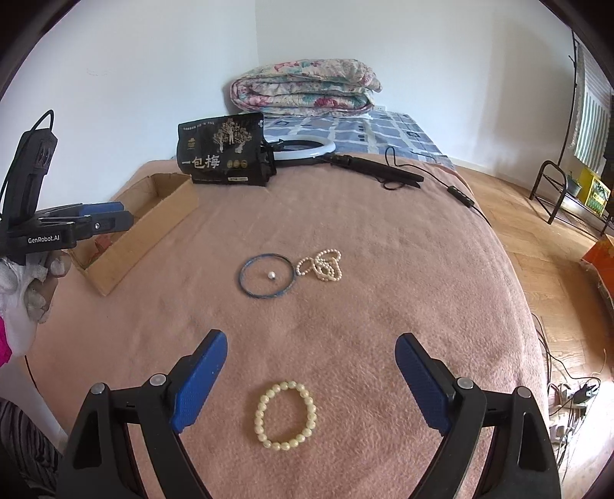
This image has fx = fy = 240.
- Tell me: pixel (484, 298) or pixel (415, 190), which is nearer the camera? Reply in plain English.
- Pixel (484, 298), I think.
- Tell me: pixel (154, 152) or pixel (278, 339), which is nearer the camera? Reply in plain English.
- Pixel (278, 339), I think.
- Tell me: pixel (502, 210) or pixel (429, 189), which is nearer the camera? Reply in plain English.
- Pixel (429, 189), I think.
- From where this photo was taken, how far away is pixel (226, 433)? I need it in inches. Reply in plain English.
- Somewhere near 6.4 inches.
- From pixel (502, 210), how far is pixel (226, 433)? I need it in inches. Reply in plain English.
- I get 60.6 inches.
